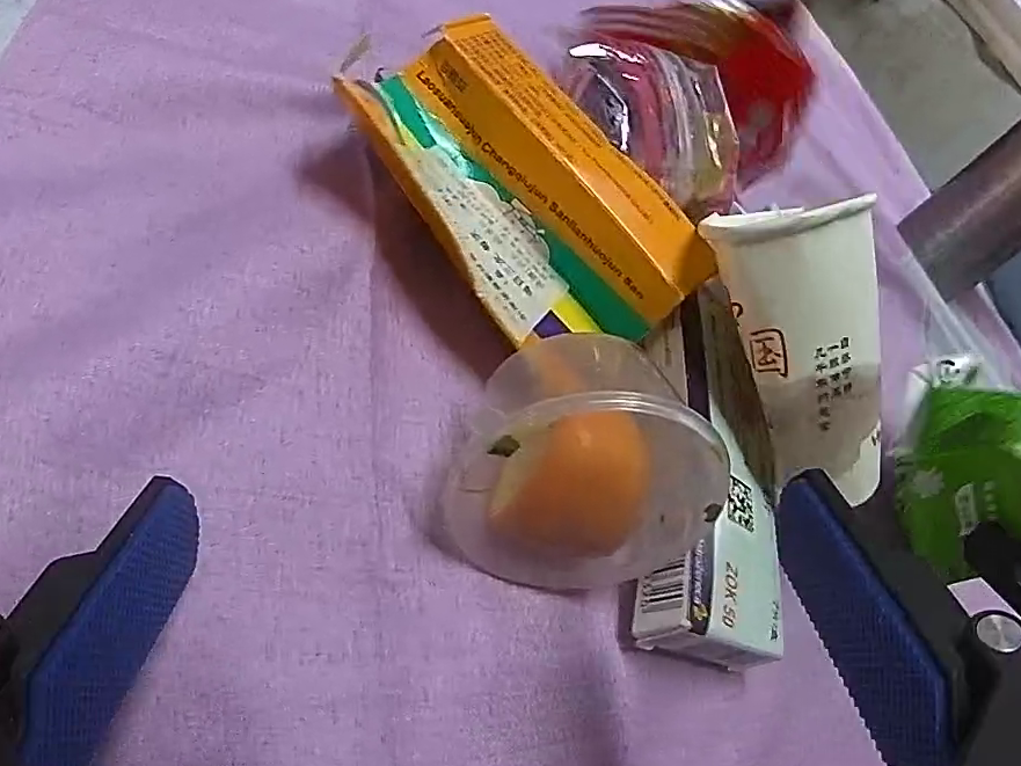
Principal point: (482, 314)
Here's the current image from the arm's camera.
[request] Output the position of the white paper cup relative to the camera: x, y, z in millimetres, axes x right, y down, z forward.
[reply] [74, -2, 159]
